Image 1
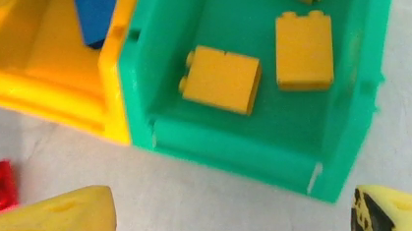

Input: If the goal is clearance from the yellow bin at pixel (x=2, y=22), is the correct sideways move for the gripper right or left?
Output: Right.
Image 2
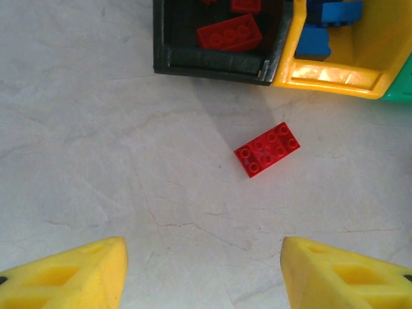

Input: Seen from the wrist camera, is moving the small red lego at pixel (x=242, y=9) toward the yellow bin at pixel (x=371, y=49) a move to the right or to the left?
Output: Right.
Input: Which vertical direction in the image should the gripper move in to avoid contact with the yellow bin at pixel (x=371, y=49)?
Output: Down.
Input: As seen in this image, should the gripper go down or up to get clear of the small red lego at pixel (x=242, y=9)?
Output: Down.
